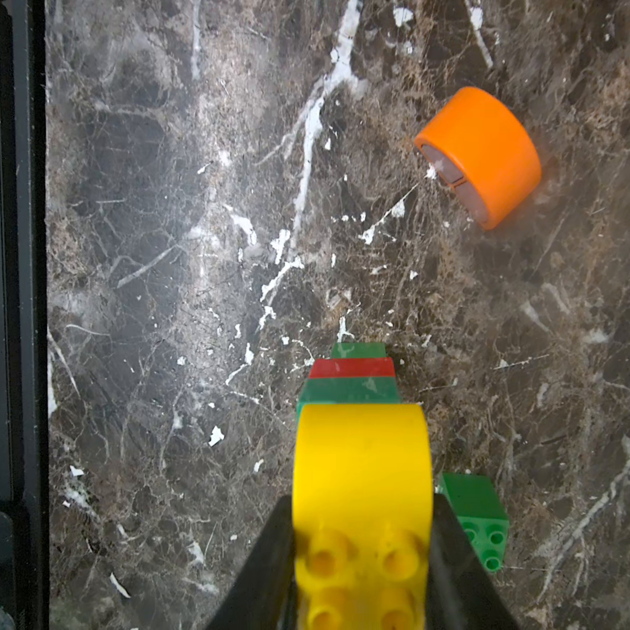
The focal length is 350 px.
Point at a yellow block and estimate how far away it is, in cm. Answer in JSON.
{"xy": [361, 460], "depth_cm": 8.3}
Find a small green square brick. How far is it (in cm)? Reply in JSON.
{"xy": [470, 493], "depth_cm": 22.0}
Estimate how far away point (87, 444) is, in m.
0.240
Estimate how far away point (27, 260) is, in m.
0.214
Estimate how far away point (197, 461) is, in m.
0.240
